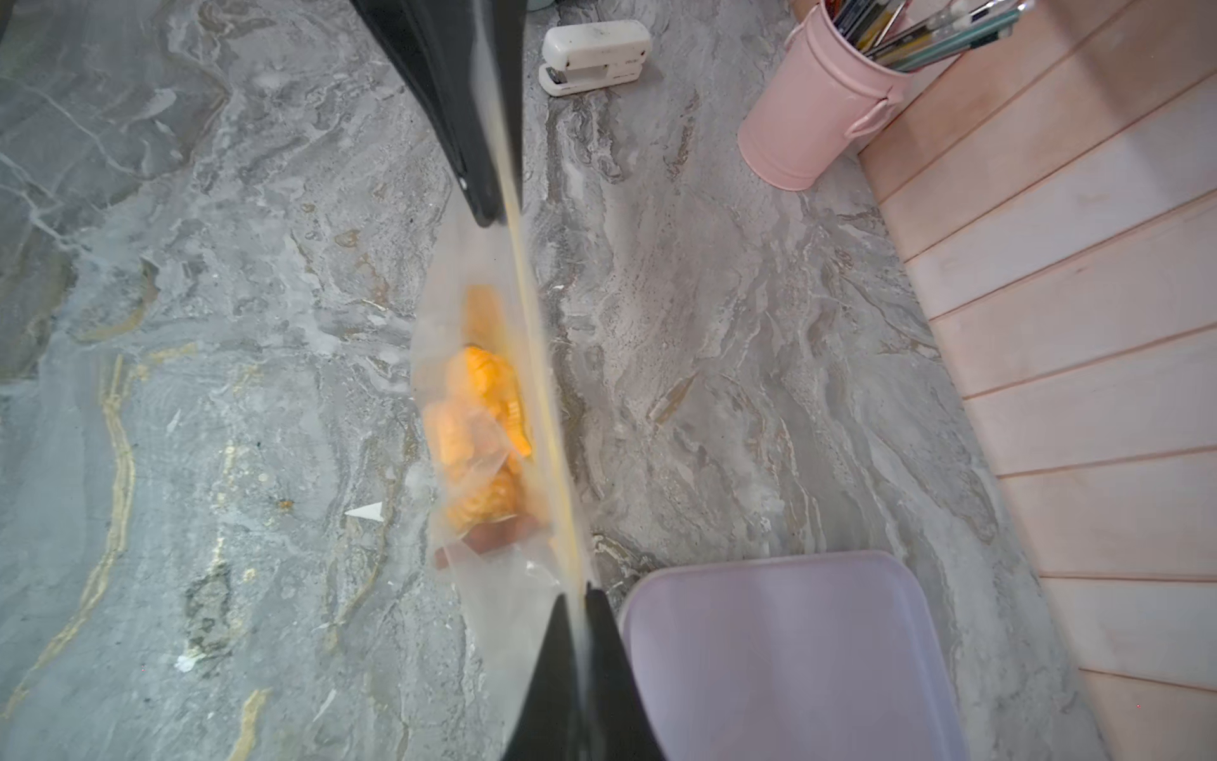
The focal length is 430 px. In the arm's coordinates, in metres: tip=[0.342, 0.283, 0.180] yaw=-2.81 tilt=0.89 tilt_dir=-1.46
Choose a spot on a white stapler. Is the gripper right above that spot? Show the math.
White stapler: pixel (593, 57)
Where the gripper would land: (518, 587)
Error right in the image ≈ 0.036 m
Error up in the image ≈ 0.391 m
Image right, in the arm's axes = (cos(yaw), sin(yaw)) = (cos(-2.81), sin(-2.81)) = (-0.946, -0.326)
Image up, in the arm's axes = (-sin(yaw), cos(yaw)) = (0.326, -0.946)
Move = error right * image right + error up * image up = 0.036 * (-0.946, -0.326) + 0.391 * (0.326, -0.946) = (0.093, -0.382) m
New position = tip + move = (0.342, 0.283) + (0.093, -0.382) = (0.435, -0.099) m
Distance to move = sqrt(0.093^2 + (-0.382)^2) = 0.393 m
Lined up (within 0.02 m)? 0.393 >= 0.02, so no
